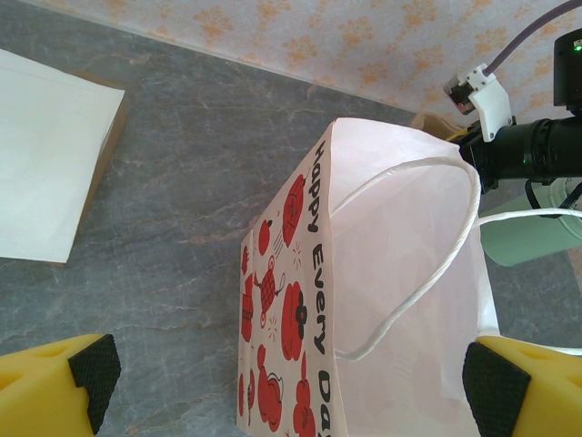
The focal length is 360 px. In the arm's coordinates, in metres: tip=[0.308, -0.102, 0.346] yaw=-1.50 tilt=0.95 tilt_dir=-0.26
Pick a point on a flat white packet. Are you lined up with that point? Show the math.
Flat white packet: at (45, 155)
Where the gripper would land if lowered straight down: (165, 373)
Offset right in the picture ≈ -0.148 m
Offset up in the picture ≈ 0.201 m
Picture right, in the arm's axes = (cos(yaw), sin(yaw)) = (cos(-1.50), sin(-1.50)) = (0.071, -0.997)
Picture up, in the arm's axes = (-sin(yaw), cos(yaw)) = (0.997, 0.071)
Move = offset right * picture right + offset up * picture up = -0.148 * (0.071, -0.997) + 0.201 * (0.997, 0.071) = (0.190, 0.162) m
Target = tip + move = (0.308, -0.102) + (0.190, 0.162) = (0.498, 0.060) m
Distance to move = sqrt(0.190^2 + 0.162^2) = 0.250 m
Lined up (within 0.02 m)? 0.250 >= 0.02, so no
